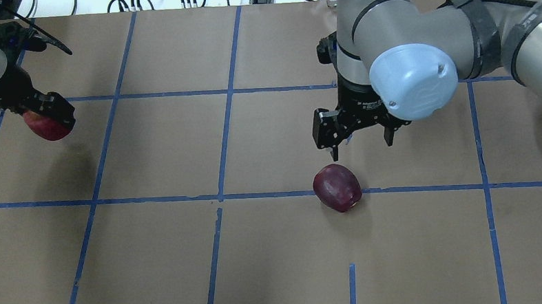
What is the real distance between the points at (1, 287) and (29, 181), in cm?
21.3
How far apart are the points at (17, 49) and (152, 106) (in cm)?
27.1
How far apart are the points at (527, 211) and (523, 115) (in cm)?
20.2
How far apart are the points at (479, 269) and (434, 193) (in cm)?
15.7
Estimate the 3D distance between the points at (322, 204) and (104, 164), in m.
0.44
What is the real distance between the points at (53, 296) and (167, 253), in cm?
20.3
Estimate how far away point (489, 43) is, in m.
0.47
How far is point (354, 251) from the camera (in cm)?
83.6
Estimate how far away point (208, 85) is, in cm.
100.0
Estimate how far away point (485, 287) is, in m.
0.80
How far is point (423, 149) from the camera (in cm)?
91.1
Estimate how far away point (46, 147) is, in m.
0.96
